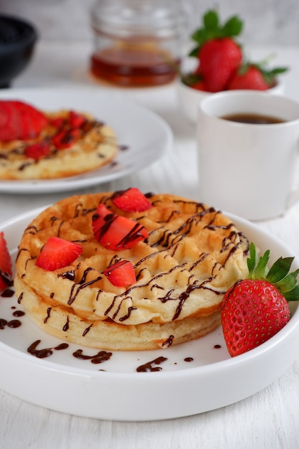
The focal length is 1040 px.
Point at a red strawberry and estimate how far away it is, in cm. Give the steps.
Position in the image: (254, 77)
Opposite edges: (229, 82), (285, 70)
Size in the image = √((285 − 229)² + (82 − 70)²) = 57 px
Real size ≈ 4.3 cm
Distance = focal length × real size / size in the image = 1040 × 4.3 / 57 = 78.5 cm
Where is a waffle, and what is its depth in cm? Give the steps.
Position in the image: (160, 274)
Opposite edges: (14, 285), (244, 263)
Size in the image = √((244 − 14)² + (285 − 263)²) = 231 px
Real size ≈ 12.5 cm
Distance = focal length × real size / size in the image = 1040 × 12.5 / 231 = 56.3 cm
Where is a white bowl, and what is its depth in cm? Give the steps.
Position in the image: (199, 95)
Opposite edges: (179, 101), (284, 88)
Size in the image = √((284 − 179)² + (101 − 88)²) = 106 px
Real size ≈ 8.1 cm
Distance = focal length × real size / size in the image = 1040 × 8.1 / 106 = 79.5 cm
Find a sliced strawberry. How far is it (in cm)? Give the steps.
Position in the image: (116, 229)
Opposite edges: (92, 220), (143, 239)
Size in the image = √((143 − 92)² + (239 − 220)²) = 54 px
Real size ≈ 3.1 cm
Distance = focal length × real size / size in the image = 1040 × 3.1 / 54 = 59.7 cm
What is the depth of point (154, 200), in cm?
62.5
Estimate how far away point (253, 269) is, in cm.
55.9
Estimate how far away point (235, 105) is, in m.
0.71
